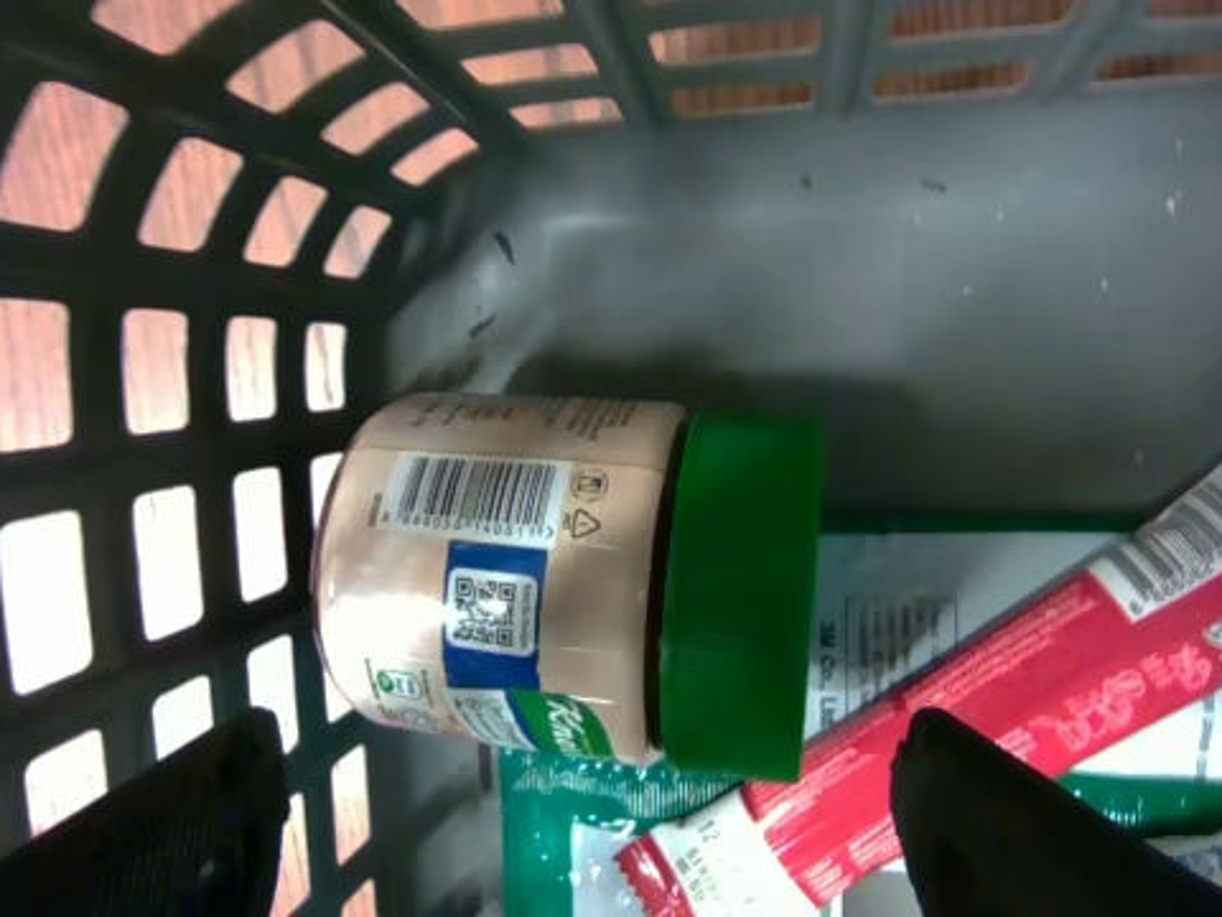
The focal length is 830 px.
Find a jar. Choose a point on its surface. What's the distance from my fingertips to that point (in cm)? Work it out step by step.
Where the fingertips would meet: at (578, 752), depth ≈ 9.5 cm
Jar: at (566, 546), depth ≈ 12.9 cm
Ahead = object depth − fingertip depth = 12.9 − 9.5 = 3.4 cm
Right of the fingertips ≈ -0.2 cm
Down from the fingertips ≈ -2.0 cm
Distance = √(ahead² + right² + down²) = √(3.4² + (-0.2)² + (-2.0)²) = 3.9 cm
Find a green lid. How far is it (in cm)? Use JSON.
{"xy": [742, 561], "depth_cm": 12.4}
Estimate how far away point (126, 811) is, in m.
0.07
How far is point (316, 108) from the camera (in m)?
0.14
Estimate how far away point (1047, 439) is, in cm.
16.9
